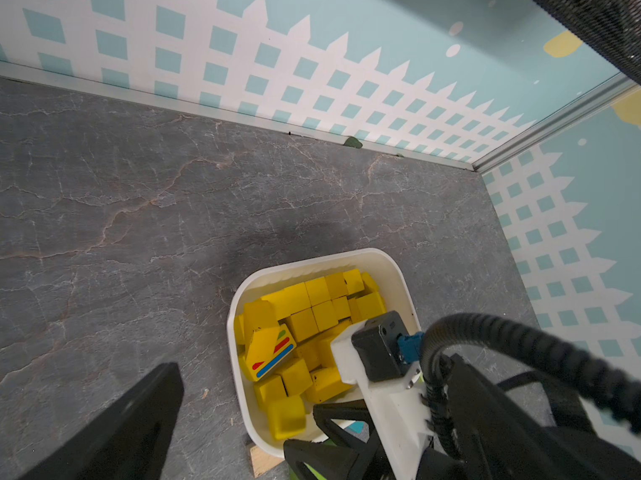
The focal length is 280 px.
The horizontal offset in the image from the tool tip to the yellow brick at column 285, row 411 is 27 millimeters to the left.
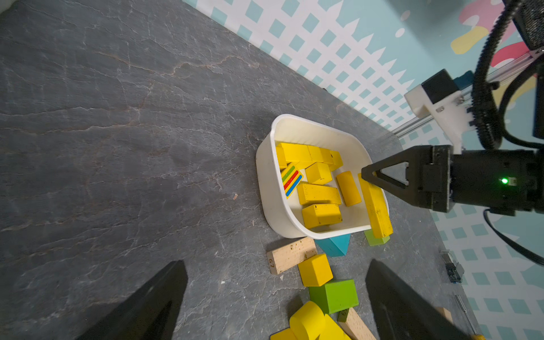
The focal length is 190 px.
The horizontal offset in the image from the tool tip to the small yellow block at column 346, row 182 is 142 millimeters to the right.
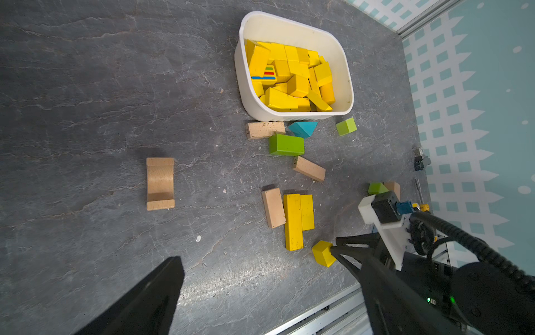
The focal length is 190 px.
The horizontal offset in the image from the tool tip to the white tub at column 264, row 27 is 8 millimeters to the left.
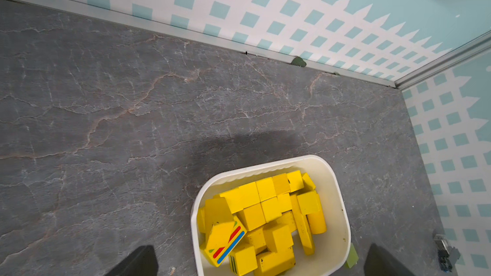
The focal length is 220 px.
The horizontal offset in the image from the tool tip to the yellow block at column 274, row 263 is 23 millimeters to the right.
